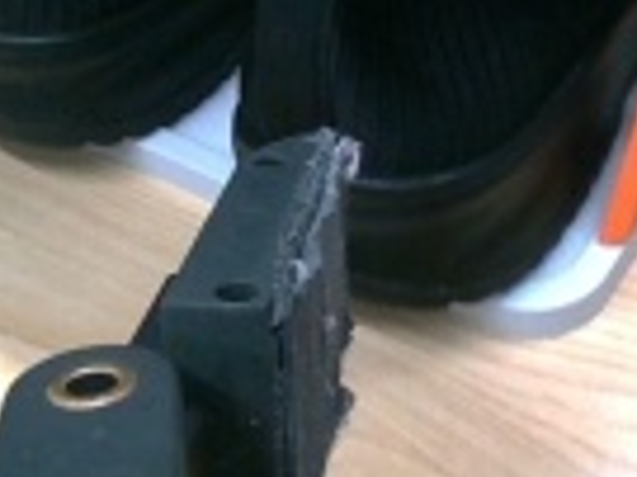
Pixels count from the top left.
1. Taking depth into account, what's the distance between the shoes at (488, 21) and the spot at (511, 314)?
Around 7.3 cm
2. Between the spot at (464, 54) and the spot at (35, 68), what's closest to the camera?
The spot at (464, 54)
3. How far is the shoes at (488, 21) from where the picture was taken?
Around 23.5 cm
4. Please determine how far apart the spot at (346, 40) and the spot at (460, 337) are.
Around 8.7 cm
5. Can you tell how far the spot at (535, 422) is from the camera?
Around 24.3 cm
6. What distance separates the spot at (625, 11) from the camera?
Around 25.5 cm
